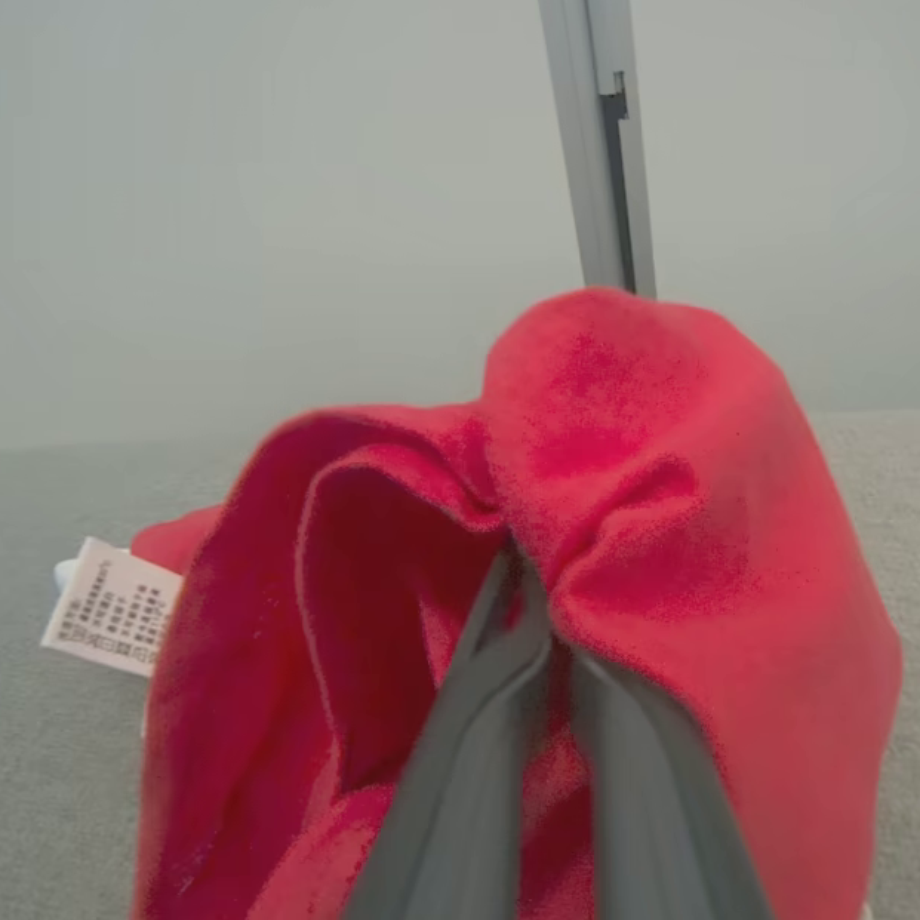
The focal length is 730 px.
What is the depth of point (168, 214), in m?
0.74
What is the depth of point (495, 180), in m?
0.65
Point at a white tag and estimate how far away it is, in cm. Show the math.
Position in the image: (122, 593)
Opposite edges: (94, 660), (131, 554)
Size in the image = √((131 - 94)² + (660 - 554)²) = 112 px
Real size ≈ 3.4 cm
Distance = focal length × real size / size in the image = 730 × 3.4 / 112 = 22.2 cm
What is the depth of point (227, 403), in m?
0.87
